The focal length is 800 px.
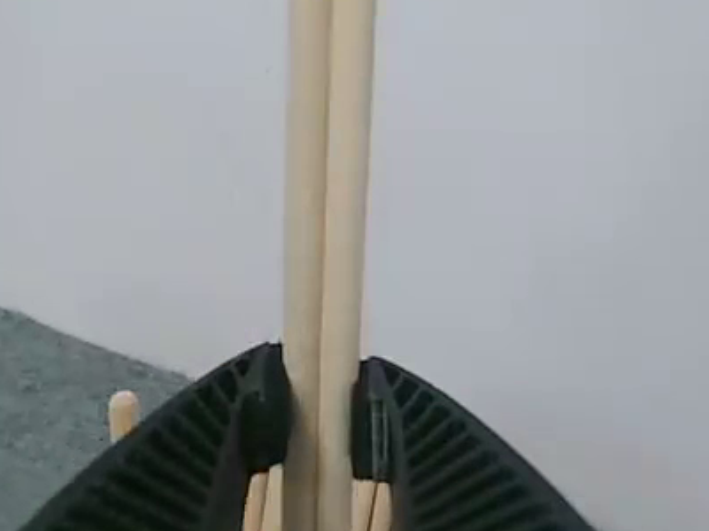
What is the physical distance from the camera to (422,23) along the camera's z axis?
348mm

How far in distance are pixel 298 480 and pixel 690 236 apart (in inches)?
11.06

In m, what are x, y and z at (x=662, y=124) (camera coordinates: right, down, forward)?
(0.131, -0.060, 0.336)

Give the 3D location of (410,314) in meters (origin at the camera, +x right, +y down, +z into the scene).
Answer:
(0.029, 0.025, 0.415)

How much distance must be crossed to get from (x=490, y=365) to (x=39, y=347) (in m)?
0.252

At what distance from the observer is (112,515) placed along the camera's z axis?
0.089 meters

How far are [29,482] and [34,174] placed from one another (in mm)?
168

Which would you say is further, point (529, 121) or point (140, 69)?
point (140, 69)

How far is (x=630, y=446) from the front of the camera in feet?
1.348

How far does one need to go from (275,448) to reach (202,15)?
30.4 centimetres

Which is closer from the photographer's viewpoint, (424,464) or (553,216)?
(424,464)

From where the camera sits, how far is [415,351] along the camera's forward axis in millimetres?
425

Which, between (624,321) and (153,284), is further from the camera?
(153,284)

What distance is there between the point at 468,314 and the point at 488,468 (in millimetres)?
311

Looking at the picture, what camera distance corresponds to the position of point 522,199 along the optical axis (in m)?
0.370

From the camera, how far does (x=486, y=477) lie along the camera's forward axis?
0.315 feet

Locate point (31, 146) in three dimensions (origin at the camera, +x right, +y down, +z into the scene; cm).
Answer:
(-17.7, -6.6, 44.1)

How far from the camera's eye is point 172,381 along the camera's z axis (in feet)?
1.502

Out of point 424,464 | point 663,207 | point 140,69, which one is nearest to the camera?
point 424,464

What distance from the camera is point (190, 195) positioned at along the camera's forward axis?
0.425 meters

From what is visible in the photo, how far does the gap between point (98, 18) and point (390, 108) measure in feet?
0.510

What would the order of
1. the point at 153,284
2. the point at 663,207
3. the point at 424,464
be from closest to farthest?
1. the point at 424,464
2. the point at 663,207
3. the point at 153,284

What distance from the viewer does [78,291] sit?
18.68 inches
